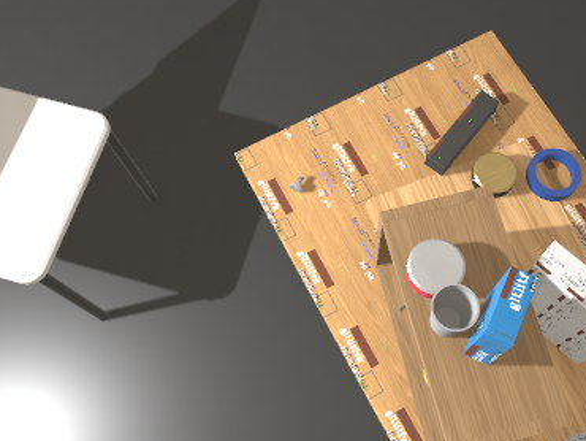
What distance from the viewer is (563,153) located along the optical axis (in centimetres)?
128.5

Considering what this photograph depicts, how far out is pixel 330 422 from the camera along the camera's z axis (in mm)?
1840

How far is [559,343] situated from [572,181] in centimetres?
32.1

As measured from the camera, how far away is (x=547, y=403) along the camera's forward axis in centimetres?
91.6

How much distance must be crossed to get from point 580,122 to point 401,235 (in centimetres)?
135.6

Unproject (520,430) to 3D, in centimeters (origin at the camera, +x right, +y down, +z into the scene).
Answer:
(31.4, 29.0, 90.6)

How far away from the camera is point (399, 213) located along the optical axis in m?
1.03

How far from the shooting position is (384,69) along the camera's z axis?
7.267 ft

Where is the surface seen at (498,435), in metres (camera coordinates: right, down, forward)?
(0.283, 0.296, 0.906)

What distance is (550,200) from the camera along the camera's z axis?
1.27 meters

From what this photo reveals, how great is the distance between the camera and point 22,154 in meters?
1.67

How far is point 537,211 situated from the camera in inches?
50.07
